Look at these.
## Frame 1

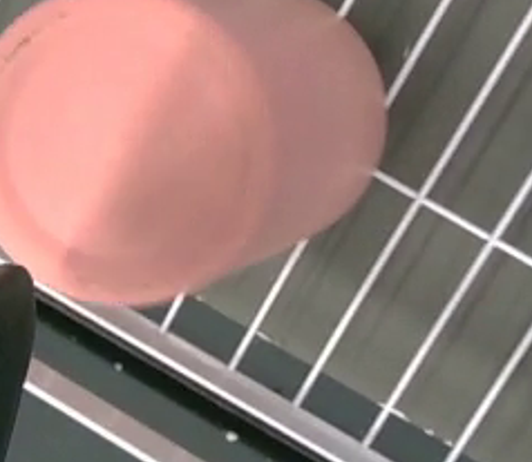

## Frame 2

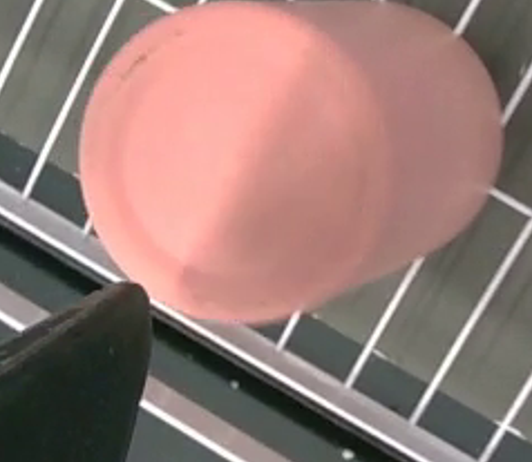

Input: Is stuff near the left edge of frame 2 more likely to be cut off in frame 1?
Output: yes
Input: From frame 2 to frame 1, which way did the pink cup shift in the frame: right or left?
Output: left
